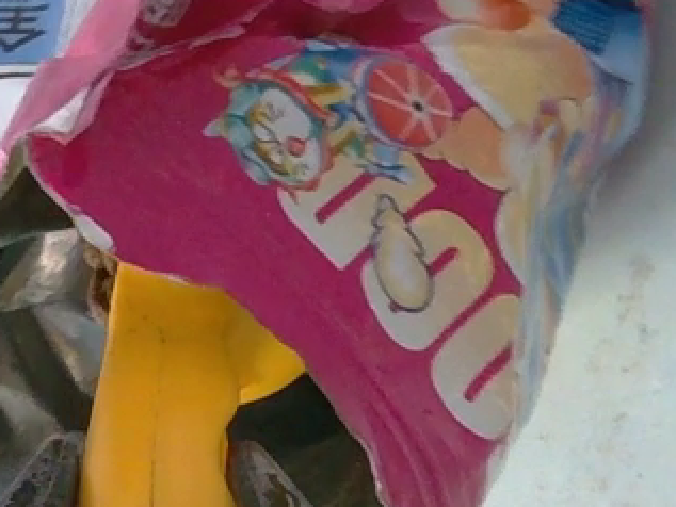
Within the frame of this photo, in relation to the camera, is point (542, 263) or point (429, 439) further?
point (542, 263)

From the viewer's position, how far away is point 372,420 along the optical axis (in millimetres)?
172

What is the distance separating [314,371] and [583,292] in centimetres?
22.4

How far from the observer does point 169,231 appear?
167 millimetres

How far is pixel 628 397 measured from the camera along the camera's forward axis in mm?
347

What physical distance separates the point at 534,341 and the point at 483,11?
8.6 cm

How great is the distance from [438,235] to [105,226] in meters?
0.07

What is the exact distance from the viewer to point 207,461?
0.397 feet

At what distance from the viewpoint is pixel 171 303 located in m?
0.16

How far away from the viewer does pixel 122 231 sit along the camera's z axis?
0.16 meters

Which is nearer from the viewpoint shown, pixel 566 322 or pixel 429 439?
pixel 429 439

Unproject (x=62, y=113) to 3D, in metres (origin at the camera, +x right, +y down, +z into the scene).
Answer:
(-0.050, -0.025, 0.164)

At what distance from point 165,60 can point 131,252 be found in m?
0.05

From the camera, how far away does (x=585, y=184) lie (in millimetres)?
278

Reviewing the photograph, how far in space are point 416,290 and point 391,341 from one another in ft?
0.05

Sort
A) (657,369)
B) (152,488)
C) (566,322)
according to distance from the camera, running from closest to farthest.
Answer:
(152,488)
(657,369)
(566,322)

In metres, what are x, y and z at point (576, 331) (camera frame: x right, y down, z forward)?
(0.088, 0.031, 0.372)

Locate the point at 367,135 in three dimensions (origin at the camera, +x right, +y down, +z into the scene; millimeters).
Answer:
(5, -25, 203)

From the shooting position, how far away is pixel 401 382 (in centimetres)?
18.3

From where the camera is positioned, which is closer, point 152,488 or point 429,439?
point 152,488

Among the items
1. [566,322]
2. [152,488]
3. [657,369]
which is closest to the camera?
[152,488]

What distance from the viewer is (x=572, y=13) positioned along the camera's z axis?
276 millimetres

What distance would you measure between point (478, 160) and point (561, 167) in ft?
0.13
